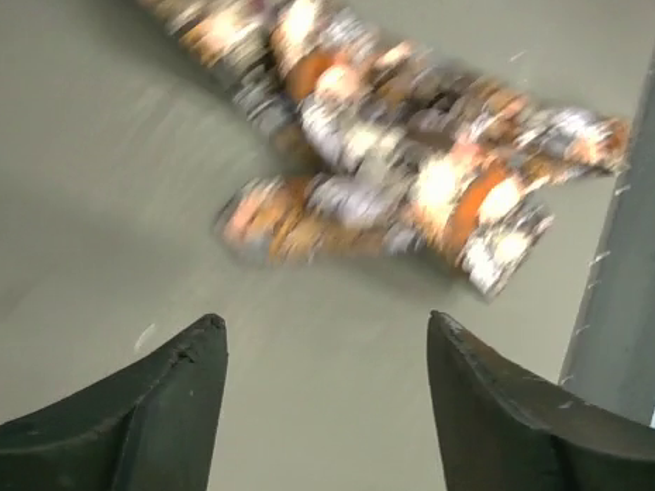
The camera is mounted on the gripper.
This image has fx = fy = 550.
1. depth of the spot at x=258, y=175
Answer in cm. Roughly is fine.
Estimated at 26 cm.
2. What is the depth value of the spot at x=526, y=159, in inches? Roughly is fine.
14 in.
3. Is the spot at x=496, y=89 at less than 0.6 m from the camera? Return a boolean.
true
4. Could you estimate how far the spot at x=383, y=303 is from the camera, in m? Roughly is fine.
It's roughly 0.30 m from the lens.
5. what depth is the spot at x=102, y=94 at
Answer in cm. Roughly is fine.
Roughly 23 cm from the viewpoint.
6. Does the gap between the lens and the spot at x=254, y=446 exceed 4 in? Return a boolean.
true
